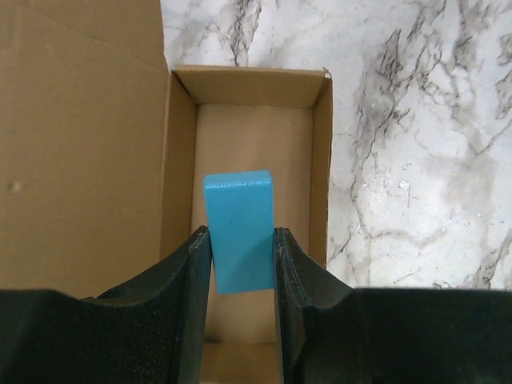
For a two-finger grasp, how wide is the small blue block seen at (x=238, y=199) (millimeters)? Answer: Roughly 27 mm.
